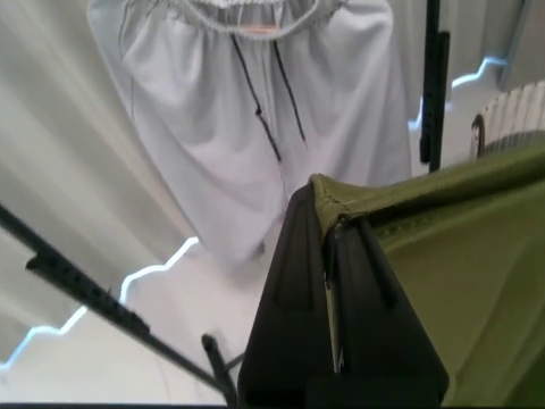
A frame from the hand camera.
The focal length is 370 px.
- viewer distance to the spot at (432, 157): 0.802 m
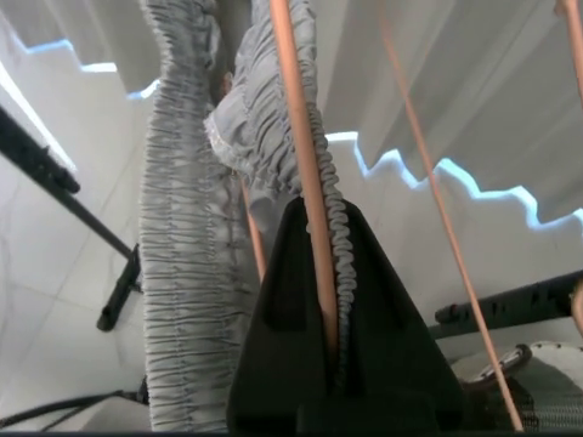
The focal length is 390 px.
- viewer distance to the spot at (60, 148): 1.212 m
